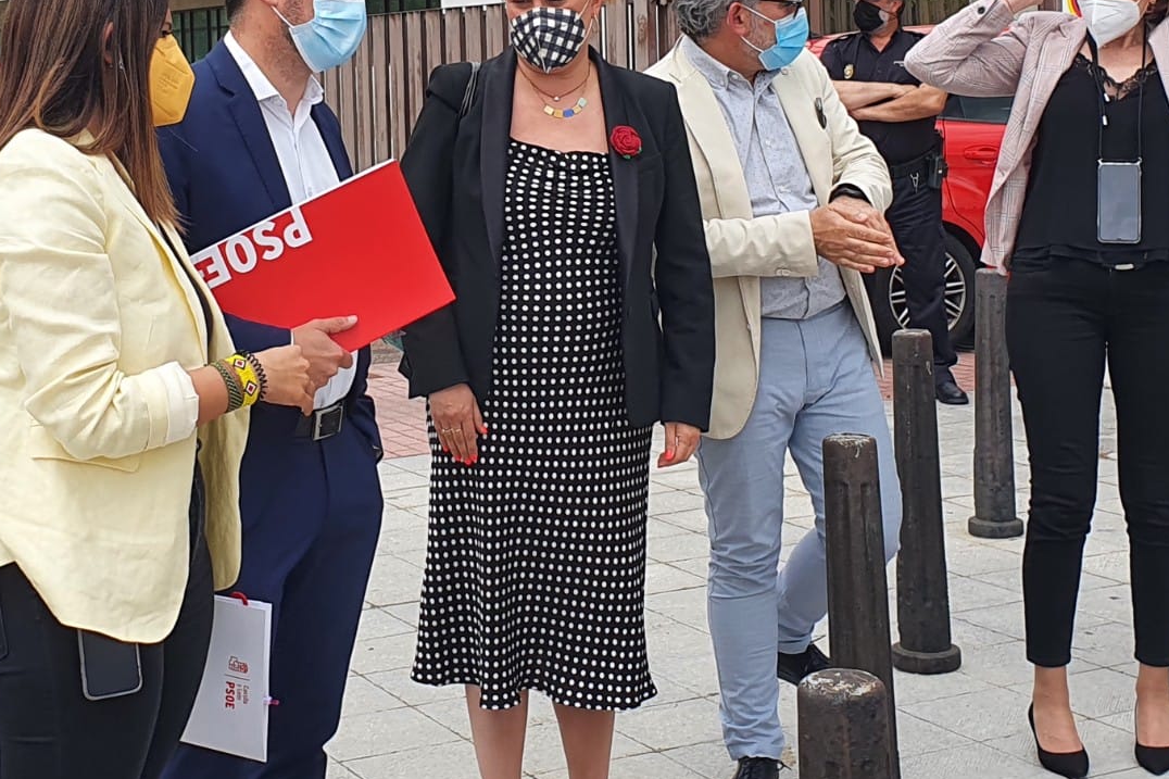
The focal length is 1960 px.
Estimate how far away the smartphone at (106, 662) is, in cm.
271.1
